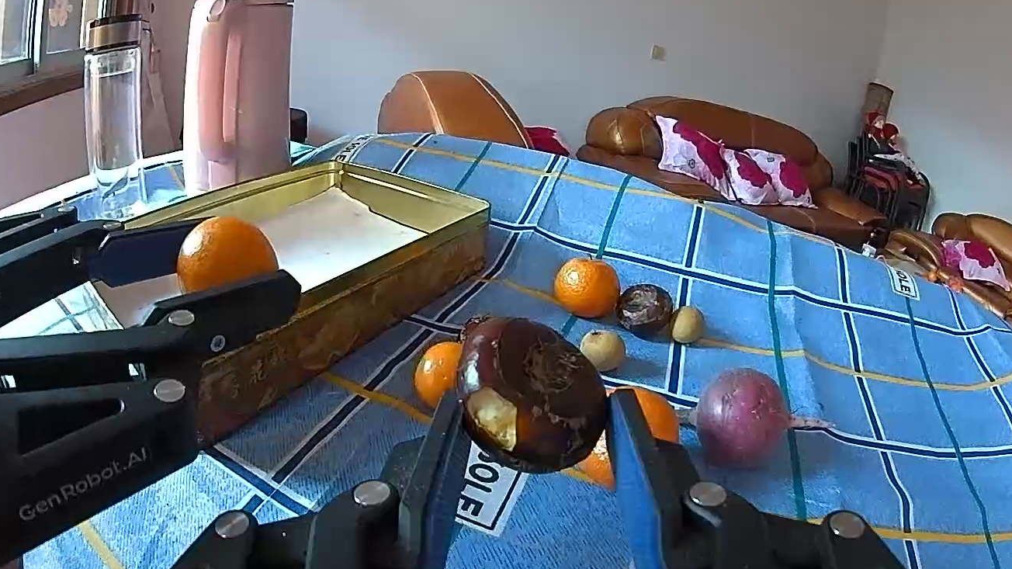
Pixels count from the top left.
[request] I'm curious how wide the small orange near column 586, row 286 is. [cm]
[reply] approximately 4.8 cm
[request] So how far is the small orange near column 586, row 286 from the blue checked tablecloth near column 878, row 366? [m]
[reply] approximately 0.253 m
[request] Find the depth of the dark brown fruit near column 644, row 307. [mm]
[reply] approximately 327 mm
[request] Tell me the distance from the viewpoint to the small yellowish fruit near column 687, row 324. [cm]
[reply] approximately 32.1 cm
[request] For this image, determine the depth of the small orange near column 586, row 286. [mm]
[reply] approximately 329 mm
